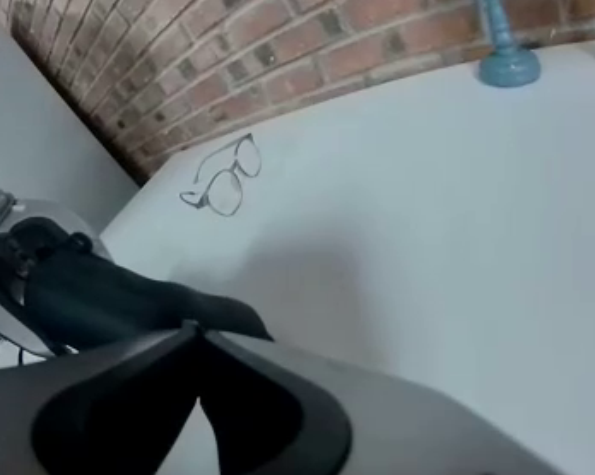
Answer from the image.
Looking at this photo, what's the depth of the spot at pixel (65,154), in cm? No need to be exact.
52 centimetres
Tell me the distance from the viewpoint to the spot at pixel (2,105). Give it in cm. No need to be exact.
33 centimetres
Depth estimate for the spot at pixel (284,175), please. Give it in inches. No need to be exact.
13 inches
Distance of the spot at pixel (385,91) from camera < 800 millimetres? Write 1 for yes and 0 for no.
1
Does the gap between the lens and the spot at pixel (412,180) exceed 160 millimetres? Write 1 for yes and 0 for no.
1
